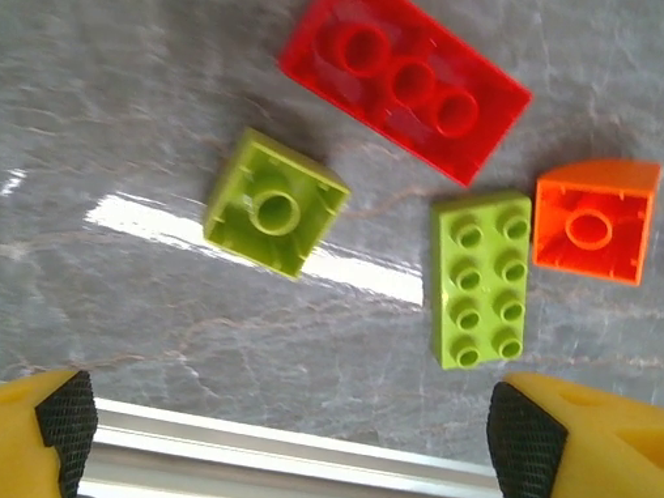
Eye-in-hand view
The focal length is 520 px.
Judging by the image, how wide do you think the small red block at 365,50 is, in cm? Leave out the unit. 3.1
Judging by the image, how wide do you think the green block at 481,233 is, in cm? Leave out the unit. 3.1
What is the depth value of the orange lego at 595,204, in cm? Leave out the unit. 16.1
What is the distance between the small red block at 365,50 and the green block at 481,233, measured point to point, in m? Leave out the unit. 0.074
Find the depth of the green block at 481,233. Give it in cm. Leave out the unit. 16.8
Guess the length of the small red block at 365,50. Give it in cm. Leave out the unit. 6.4
